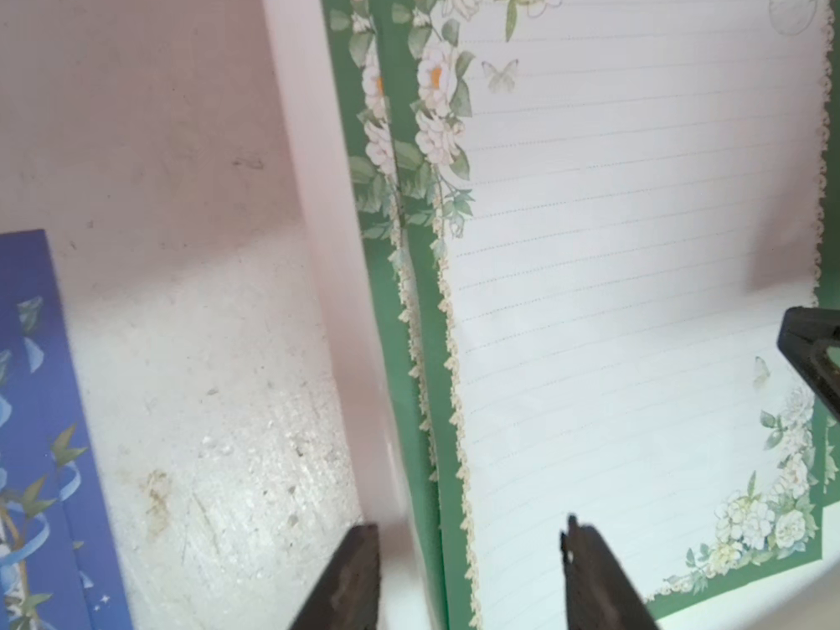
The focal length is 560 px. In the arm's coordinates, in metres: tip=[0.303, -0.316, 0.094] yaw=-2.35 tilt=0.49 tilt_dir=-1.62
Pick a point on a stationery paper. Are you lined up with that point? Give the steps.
Stationery paper: at (613, 37)
Where the gripper would land: (372, 384)
Offset right in the picture ≈ 0.078 m
Offset up in the picture ≈ 0.096 m
Picture right, in the arm's axes = (cos(yaw), sin(yaw)) = (cos(-2.35), sin(-2.35)) = (-0.703, -0.711)
Picture up, in the arm's axes = (-sin(yaw), cos(yaw)) = (0.711, -0.703)
Move = offset right * picture right + offset up * picture up = 0.078 * (-0.703, -0.711) + 0.096 * (0.711, -0.703) = (0.013, -0.123) m
Goal = tip + move = (0.303, -0.316) + (0.013, -0.123) = (0.316, -0.439) m
Length of the move = sqrt(0.013^2 + (-0.123)^2) = 0.124 m
Lined up (within 0.02 m)? 0.124 >= 0.02, so no
